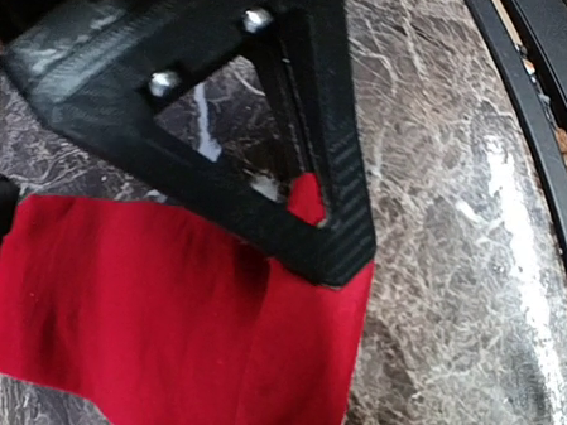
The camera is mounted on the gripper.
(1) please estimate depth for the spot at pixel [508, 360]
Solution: Roughly 4.3in
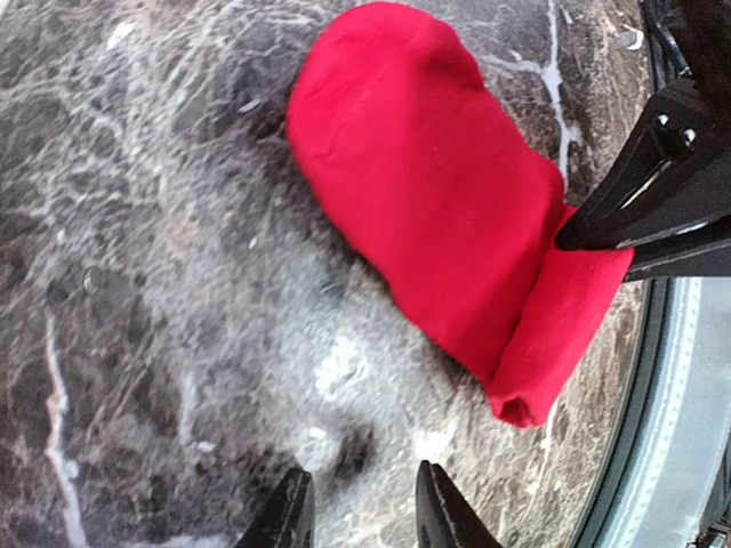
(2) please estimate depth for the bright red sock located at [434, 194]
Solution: Roughly 4.1in
